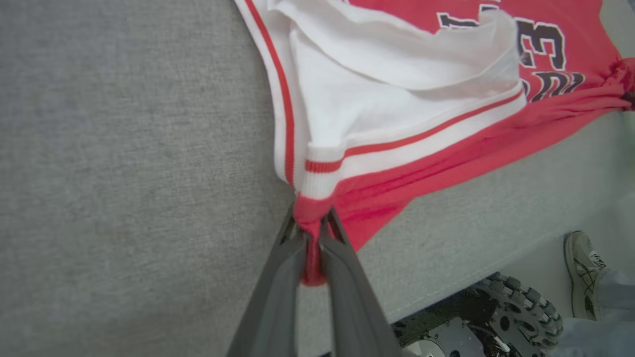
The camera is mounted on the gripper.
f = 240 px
So is the white sleeve located at <396, 113> further from the camera than 30 centimetres, would you say?
Answer: No.
So is the wheel located at <516, 317> further from the camera than 16 centimetres, would you say?
Answer: Yes.
So is the surface at <193, 93> further from the camera than 4 centimetres, would you say?
Answer: Yes.
So is the garment located at <446, 168> further from the camera than 10 centimetres, would you say?
Answer: Yes.
So is the surface at <209, 64> further from the camera than 20 centimetres, would you say?
Answer: No.
So is the surface at <289, 190> further from the camera than 6 centimetres, would you say?
Answer: Yes.
Range to the surface at <418, 60>? Round it. Spell it out.
Answer: Thirteen centimetres.
Estimate depth: the surface at <295, 109>. Round it. Spell it out.
Answer: Eleven centimetres.
